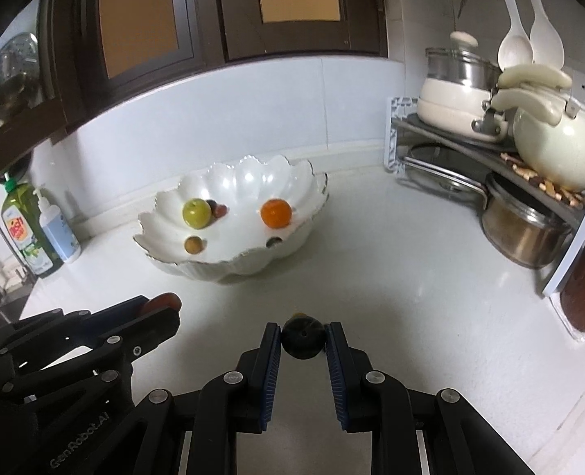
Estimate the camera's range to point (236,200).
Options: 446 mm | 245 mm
446 mm
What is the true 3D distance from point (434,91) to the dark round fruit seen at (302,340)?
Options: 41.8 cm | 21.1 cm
41.8 cm
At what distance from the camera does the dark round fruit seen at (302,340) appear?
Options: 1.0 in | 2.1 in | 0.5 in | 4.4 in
4.4 in
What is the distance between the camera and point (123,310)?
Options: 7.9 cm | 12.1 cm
12.1 cm
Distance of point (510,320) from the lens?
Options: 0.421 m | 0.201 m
0.201 m
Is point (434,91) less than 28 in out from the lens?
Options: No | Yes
Yes
